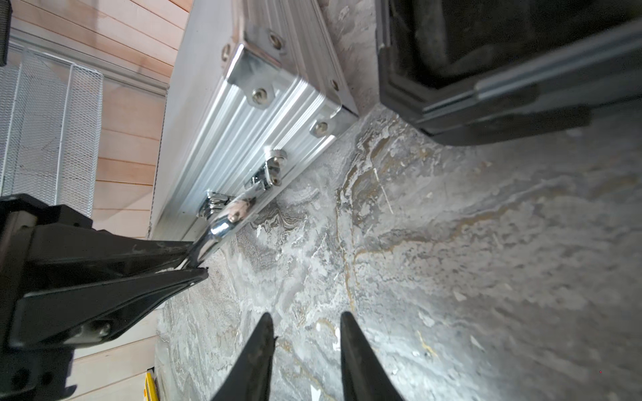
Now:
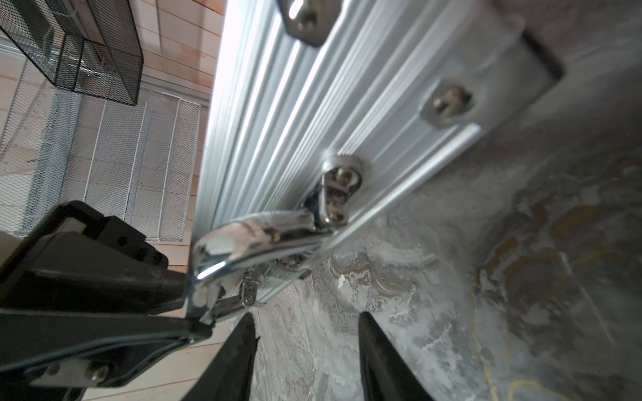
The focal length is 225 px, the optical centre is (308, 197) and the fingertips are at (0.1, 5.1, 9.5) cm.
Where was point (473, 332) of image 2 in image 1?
[337, 233]
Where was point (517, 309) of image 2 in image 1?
[356, 209]
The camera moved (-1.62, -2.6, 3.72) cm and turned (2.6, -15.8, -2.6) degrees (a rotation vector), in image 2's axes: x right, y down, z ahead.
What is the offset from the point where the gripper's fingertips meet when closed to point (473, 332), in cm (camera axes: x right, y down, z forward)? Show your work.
Match in image 1: (337, 233)
Lens distortion: small
Corrected for the turn = (337, 233) rotated by (-2.6, 15.8, 2.6) degrees = (403, 250)
Parallax in y = 250 - 332 = -82 px
Pixels from centre = 250 - 197 = 53 px
Depth = (focal length * move down - pixels from centre * move ahead) / parallax = (225 * (-2.6) - 53 * 3.72) / (-82) = (-585 - 197.16) / (-82) = -782.16 / (-82) = 9.5 cm
Right of the camera ~ 7.1 cm
Down from the camera ~ 5.4 cm
From the fingertips = (right, down, depth) - fingertips = (7.1, 5.4, 9.5) - (0.1, 5.1, 9.5) = (7.0, 0.3, 0.0) cm
Is that point where the fingertips would close? no
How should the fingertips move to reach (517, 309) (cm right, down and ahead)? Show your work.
Match in image 1: (356, 209)
Lens distortion: small
Corrected for the turn = (356, 209) rotated by (-2.6, 15.8, 2.6) degrees = (426, 225)
Parallax in x = 426 - 517 = -91 px
Pixels from centre = 426 - 308 = 118 px
Depth = (focal length * move right - pixels from centre * move ahead) / parallax = (225 * (-1.62) - 118 * 3.72) / (-91) = (-364.5 - 438.96) / (-91) = -803.46 / (-91) = 8.8 cm
Right of the camera ~ 8.2 cm
Down from the camera ~ 4.1 cm
From the fingertips = (right, down, depth) - fingertips = (8.2, 4.1, 8.8) - (0.1, 5.1, 9.5) = (8.1, -1.0, -0.7) cm
Is that point where the fingertips would close? no
